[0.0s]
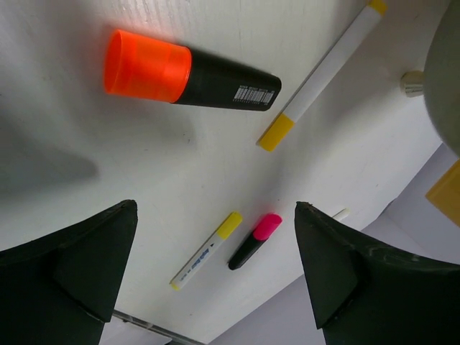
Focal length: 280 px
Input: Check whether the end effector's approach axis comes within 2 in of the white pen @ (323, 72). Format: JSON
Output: {"result": false}
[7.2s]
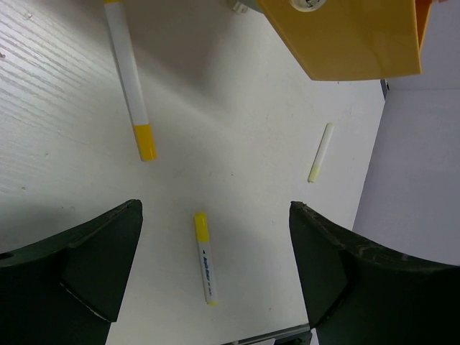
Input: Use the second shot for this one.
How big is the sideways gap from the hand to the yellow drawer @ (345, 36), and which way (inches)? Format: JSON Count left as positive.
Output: {"left_in": -3.1}
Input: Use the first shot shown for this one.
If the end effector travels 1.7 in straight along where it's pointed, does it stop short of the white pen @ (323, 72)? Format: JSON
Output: {"result": true}
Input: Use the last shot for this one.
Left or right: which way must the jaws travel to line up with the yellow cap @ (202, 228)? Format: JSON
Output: {"result": "left"}
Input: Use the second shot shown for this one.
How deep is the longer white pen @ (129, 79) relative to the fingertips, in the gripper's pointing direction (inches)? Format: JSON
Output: {"result_in": 4.3}
